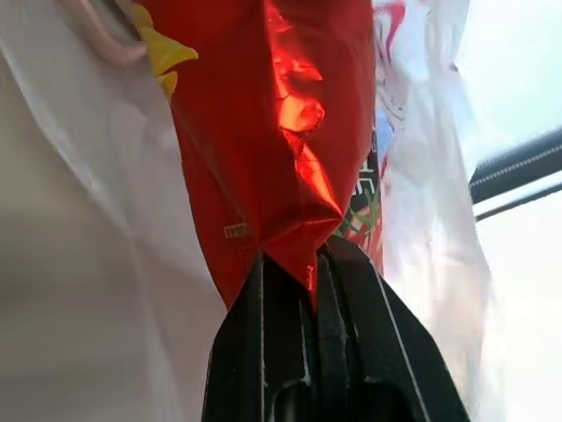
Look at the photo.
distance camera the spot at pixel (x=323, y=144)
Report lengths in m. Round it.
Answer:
0.07 m or so.
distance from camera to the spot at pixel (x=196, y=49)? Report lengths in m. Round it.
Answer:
Around 0.08 m.
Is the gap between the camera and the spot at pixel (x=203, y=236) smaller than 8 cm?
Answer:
No.
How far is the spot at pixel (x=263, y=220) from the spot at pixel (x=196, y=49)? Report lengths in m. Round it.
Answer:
approx 0.04 m
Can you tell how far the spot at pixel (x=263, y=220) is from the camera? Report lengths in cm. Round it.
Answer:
7 cm or so.
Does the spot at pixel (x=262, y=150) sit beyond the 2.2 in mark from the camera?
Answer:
Yes.
